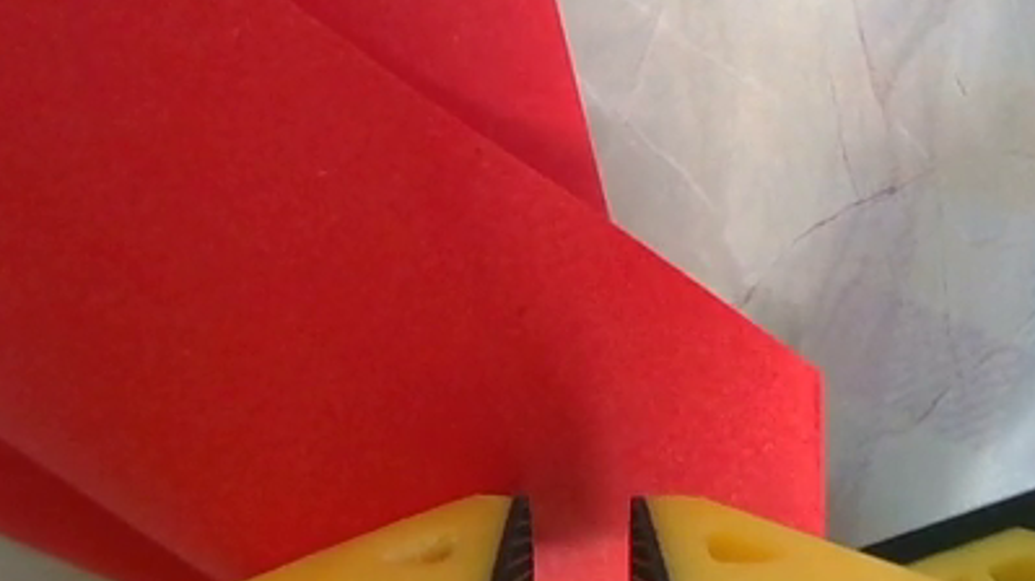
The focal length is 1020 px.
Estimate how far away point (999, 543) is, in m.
0.144
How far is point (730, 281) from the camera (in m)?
0.130
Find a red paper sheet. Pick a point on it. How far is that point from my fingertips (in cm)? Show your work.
Where the fingertips would meet: at (580, 547), depth ≈ 9.3 cm
Red paper sheet: at (76, 172), depth ≈ 6.7 cm
Ahead = object depth - fingertip depth = 6.7 - 9.3 = -2.6 cm
Right of the fingertips ≈ -3.4 cm
Down from the fingertips ≈ -3.4 cm
Straight-line distance = √(ahead² + right² + down²) = √((-2.6)² + (-3.4)² + (-3.4)²) = 5.5 cm
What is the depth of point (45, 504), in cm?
7.2
